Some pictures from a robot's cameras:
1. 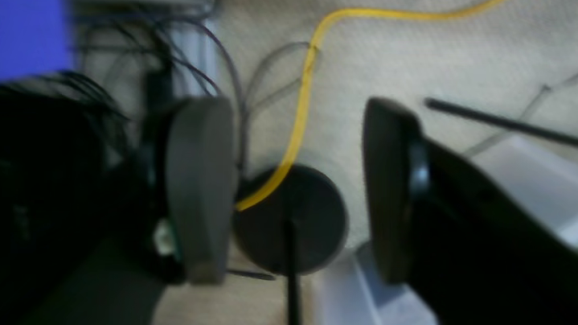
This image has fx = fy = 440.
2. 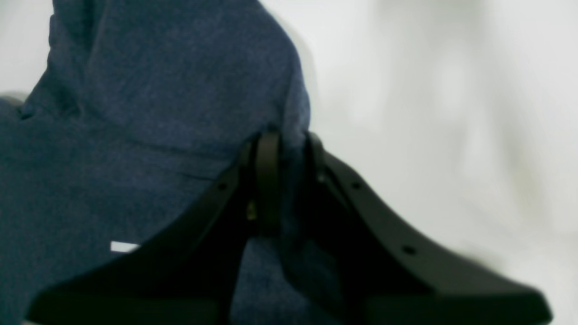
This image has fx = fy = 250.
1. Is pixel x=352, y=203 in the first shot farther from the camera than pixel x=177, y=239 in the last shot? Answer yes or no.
yes
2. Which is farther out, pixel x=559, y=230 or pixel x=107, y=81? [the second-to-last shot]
pixel x=107, y=81
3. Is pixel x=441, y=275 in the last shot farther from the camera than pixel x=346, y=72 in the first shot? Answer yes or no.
no
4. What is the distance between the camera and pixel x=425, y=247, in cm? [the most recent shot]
5.9
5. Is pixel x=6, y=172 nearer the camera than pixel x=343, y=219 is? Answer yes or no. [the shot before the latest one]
yes
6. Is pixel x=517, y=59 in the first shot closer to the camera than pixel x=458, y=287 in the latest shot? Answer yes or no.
no
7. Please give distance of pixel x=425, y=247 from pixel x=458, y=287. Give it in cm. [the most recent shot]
1.2
